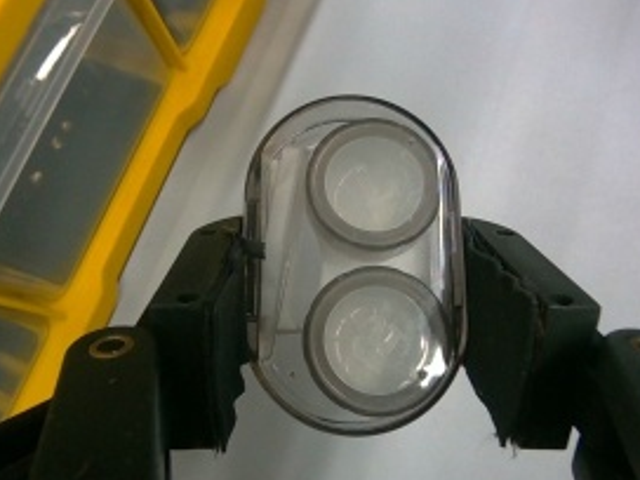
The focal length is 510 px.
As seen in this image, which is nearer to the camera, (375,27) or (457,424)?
(457,424)

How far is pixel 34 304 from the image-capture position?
0.19 metres

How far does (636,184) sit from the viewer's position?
22.4cm

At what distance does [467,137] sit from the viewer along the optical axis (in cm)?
23.7

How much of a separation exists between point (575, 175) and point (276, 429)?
169 millimetres

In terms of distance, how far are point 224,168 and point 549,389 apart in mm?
198

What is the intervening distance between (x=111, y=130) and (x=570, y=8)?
0.22 m

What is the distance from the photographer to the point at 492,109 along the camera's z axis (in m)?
0.24

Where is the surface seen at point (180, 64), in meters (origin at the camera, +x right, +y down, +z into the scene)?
(-0.063, -0.079, 0.228)

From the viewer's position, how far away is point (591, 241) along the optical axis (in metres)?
0.22

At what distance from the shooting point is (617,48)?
243 millimetres

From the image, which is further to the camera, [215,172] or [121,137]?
[215,172]

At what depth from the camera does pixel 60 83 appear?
0.499 ft

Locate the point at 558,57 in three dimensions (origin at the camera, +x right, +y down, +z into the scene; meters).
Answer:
(0.113, -0.086, 0.244)

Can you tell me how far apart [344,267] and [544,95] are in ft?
0.65

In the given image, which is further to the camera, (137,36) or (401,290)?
(137,36)

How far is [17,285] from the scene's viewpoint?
0.18 meters

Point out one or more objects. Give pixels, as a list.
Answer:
- clear oval case (351, 262)
